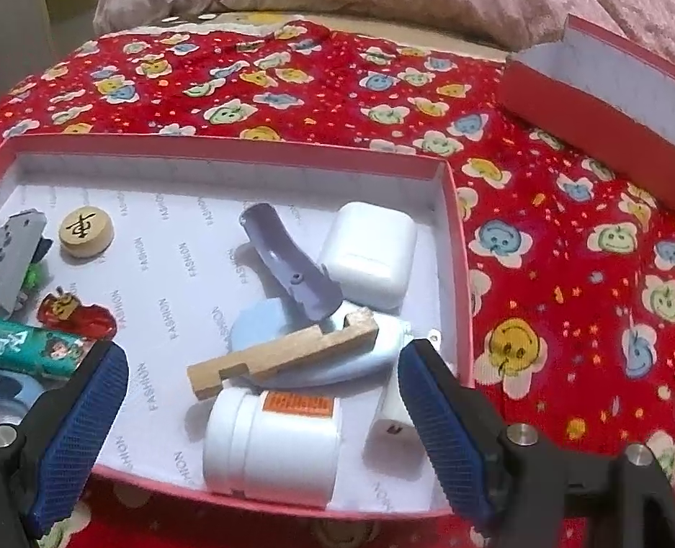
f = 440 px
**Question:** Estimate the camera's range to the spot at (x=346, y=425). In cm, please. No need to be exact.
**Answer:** 17 cm

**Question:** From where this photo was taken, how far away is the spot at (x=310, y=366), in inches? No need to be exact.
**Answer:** 7 in

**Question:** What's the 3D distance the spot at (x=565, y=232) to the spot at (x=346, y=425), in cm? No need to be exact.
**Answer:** 18 cm

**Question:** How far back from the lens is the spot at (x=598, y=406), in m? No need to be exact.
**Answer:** 0.17 m

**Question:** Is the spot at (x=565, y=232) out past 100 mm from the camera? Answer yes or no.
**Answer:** Yes

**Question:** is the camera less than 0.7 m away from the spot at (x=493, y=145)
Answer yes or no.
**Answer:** Yes

